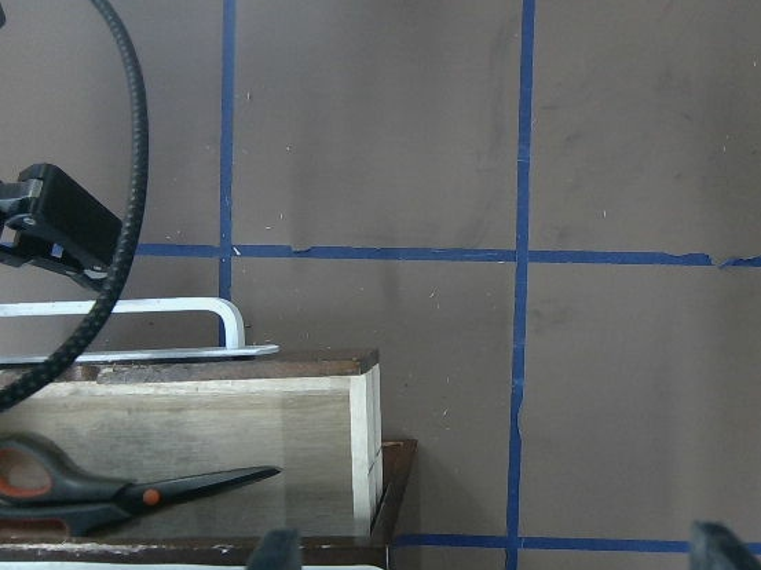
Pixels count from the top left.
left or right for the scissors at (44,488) Left
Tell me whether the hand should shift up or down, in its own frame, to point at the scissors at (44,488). Down
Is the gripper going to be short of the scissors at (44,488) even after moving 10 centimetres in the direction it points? Yep
